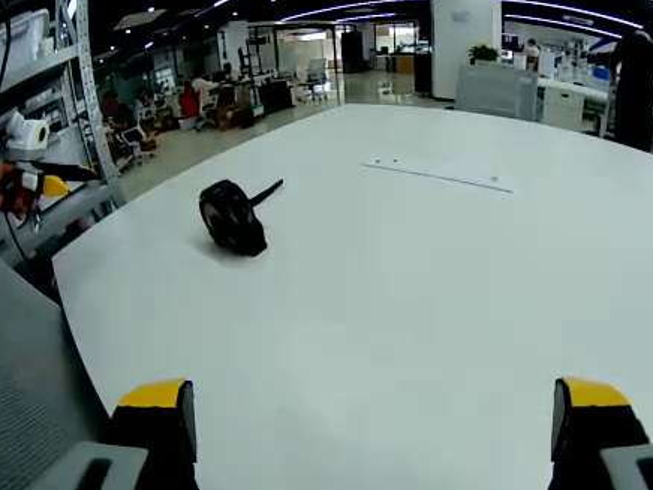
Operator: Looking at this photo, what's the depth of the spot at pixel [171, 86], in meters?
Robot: Roughly 5.476 meters from the viewpoint.
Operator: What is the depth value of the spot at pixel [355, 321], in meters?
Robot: 0.289 meters.
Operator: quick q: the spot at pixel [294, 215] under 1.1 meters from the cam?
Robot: Yes.
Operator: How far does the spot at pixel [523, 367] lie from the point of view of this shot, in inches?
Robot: Approximately 8.3 inches.
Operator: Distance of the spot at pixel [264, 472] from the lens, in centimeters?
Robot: It's about 18.0 centimeters away.
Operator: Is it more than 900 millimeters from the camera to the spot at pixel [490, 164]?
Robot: No.
